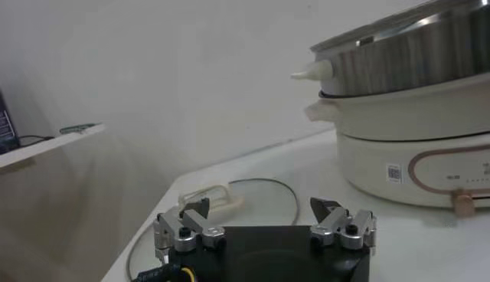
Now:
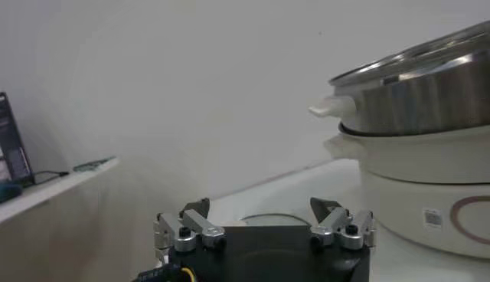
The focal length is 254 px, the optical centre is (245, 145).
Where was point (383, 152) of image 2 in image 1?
[355, 113]
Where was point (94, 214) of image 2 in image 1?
[82, 181]
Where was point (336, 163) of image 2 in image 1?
[320, 136]
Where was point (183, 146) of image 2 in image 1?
[171, 116]
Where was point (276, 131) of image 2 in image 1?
[263, 103]
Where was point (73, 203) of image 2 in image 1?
[60, 169]
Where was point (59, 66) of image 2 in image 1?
[42, 28]
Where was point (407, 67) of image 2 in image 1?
[380, 28]
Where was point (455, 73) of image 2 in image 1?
[421, 33]
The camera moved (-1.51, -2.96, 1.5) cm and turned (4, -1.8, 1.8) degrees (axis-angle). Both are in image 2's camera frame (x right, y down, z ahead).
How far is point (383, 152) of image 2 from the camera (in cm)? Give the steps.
In image 1: (355, 113)
Lens distortion: small
Corrected for the turn = (355, 113) rotated by (-4, 1.8, -1.8) degrees = (363, 127)
Shift in y = 127 - 152 = -25 px
Pixels from centre = 127 - 145 = -18 px
Depth = (focal length · move down - pixels from centre · move ahead) / shift = (254 · (-2.96) - (-18) · 1.5) / (-25) = (-751.84 - (-27)) / (-25) = -724.84 / (-25) = 29.0 cm
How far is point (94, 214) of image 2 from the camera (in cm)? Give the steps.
In image 1: (82, 181)
Lens distortion: small
Corrected for the turn = (82, 181) rotated by (-4, 1.8, -1.8) degrees = (92, 203)
Shift in y = 203 - 214 = -11 px
Pixels from centre = 203 - 145 = 58 px
Depth = (focal length · move down - pixels from centre · move ahead) / shift = (254 · (-2.96) - 58 · 1.5) / (-11) = (-751.84 - 87) / (-11) = -838.84 / (-11) = 76.3 cm
